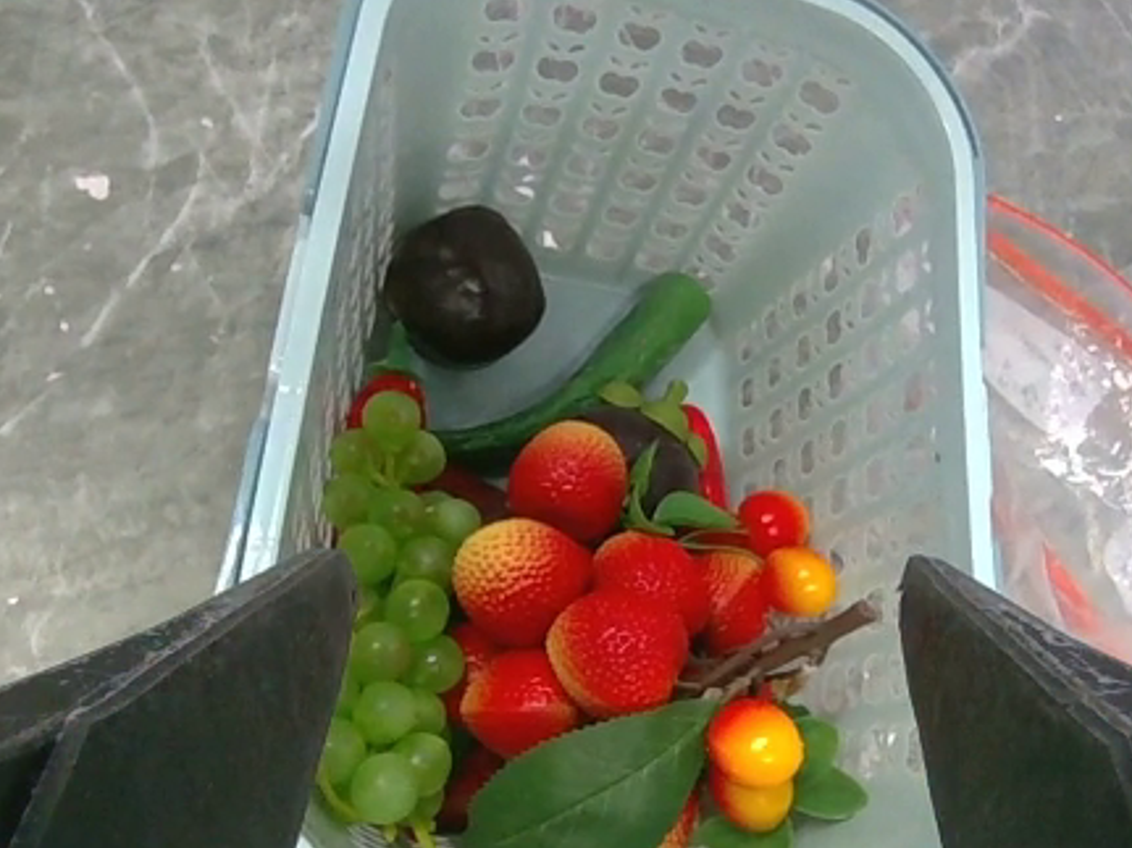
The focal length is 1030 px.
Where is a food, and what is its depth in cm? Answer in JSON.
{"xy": [466, 292], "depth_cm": 37.8}
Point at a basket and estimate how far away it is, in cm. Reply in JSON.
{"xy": [671, 101], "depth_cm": 36.1}
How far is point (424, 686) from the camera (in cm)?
30.8
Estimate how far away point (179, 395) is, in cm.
39.1
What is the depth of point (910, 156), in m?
0.343
